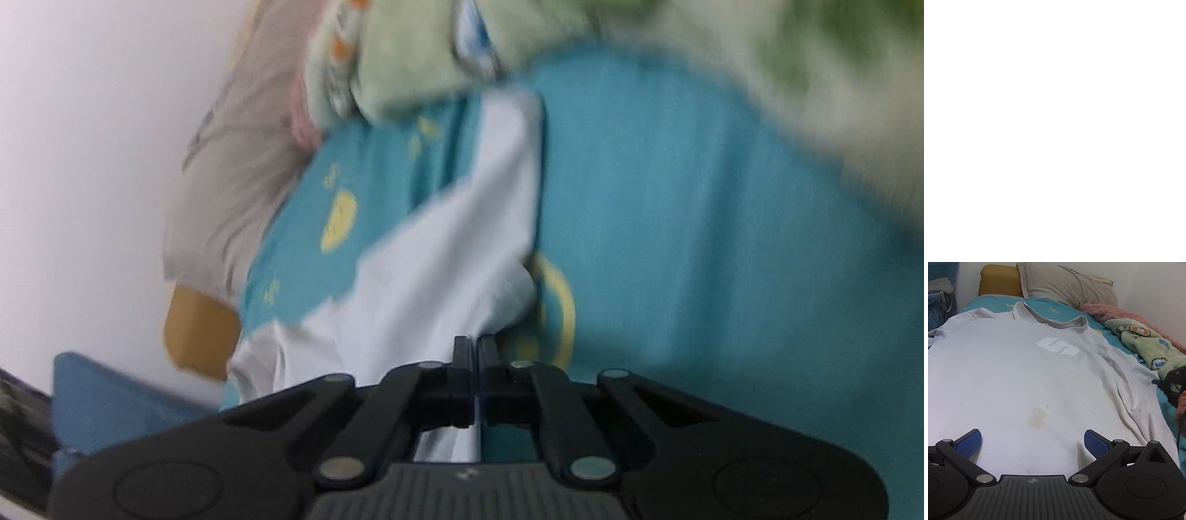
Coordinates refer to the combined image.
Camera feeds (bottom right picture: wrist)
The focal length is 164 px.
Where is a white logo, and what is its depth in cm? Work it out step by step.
Location: (1058, 346)
Edge pixels: (1041, 340), (1077, 354)
Span in the image = sqrt((1077 - 1041)^2 + (354 - 340)^2) = 39 px
Real span: about 8.4 cm
Depth = focal length * real span / span in the image = 164 * 8.4 / 39 = 35.3 cm
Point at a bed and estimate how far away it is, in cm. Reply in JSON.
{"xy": [992, 301], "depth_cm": 57.8}
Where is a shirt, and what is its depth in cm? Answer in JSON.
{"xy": [1010, 375], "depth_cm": 23.4}
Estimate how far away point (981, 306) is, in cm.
52.0
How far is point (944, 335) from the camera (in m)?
0.293
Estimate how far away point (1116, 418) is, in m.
0.211
